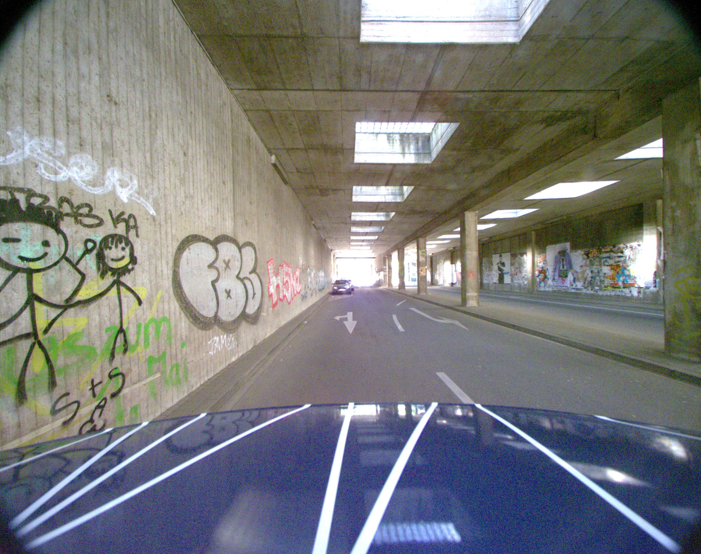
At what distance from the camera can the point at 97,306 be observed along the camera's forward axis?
2.08 m

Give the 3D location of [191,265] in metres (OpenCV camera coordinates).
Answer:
(-2.17, -0.19, 3.33)

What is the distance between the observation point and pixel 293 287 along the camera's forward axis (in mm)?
9395

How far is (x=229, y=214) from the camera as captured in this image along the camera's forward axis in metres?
4.44

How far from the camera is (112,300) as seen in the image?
223 centimetres

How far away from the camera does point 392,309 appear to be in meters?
12.3

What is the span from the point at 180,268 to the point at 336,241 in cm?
2030

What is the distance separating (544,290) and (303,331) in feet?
56.8

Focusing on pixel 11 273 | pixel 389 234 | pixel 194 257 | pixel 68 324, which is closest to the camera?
pixel 11 273

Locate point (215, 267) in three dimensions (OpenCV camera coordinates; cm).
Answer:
(-219, -19, 394)

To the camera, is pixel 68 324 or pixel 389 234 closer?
pixel 68 324

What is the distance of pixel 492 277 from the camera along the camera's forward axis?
23.1 m

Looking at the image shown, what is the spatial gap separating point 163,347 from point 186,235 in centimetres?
143

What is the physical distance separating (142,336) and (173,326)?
0.44m

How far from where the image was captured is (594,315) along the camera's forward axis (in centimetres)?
931

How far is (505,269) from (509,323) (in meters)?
16.4

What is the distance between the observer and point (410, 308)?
12441 mm

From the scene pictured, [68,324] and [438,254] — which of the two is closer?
[68,324]

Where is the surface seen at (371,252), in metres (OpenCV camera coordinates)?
(2.73, -3.75, 34.41)

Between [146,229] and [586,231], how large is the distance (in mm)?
19124

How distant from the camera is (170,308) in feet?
9.63

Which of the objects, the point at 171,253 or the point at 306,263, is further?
the point at 306,263

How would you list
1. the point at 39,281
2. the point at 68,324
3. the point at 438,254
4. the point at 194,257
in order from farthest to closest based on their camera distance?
the point at 438,254 > the point at 194,257 > the point at 68,324 > the point at 39,281
